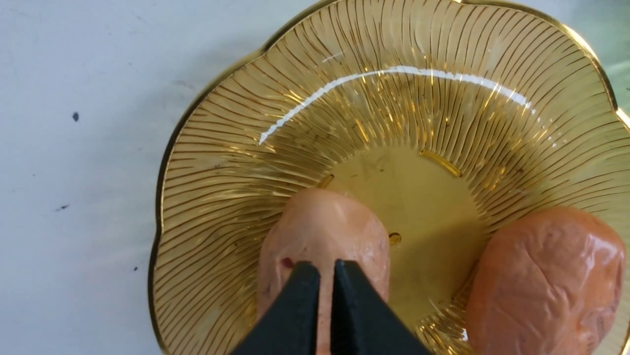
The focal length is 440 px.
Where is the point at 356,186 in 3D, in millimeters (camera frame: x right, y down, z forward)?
(21, 2, 238)

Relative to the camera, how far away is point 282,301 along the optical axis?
9.2 centimetres

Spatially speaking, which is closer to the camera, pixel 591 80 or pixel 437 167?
pixel 591 80

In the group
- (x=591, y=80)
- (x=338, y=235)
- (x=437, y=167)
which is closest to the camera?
(x=338, y=235)

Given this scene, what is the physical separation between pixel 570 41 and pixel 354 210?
122 millimetres

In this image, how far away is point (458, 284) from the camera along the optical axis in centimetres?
25.4

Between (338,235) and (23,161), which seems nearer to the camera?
(338,235)

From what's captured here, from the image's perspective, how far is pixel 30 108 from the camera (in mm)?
218

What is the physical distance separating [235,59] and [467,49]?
11.3cm

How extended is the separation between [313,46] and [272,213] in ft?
0.28

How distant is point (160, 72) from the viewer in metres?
0.22

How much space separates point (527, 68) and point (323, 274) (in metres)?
0.14

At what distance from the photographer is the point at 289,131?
222mm

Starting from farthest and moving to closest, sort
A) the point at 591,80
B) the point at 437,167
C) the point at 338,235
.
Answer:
the point at 437,167 > the point at 591,80 > the point at 338,235

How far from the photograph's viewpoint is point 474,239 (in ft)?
0.82

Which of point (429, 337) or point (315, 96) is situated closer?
point (315, 96)

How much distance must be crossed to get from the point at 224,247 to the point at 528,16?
0.587 ft

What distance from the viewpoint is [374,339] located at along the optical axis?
7.8 cm

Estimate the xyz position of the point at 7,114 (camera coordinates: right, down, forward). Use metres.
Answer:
(-0.151, -0.033, 0.218)

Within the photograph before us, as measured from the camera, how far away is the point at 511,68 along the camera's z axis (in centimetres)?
21.8

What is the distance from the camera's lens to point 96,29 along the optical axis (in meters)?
0.22

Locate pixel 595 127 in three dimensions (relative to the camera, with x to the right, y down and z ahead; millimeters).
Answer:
(137, -27, 221)
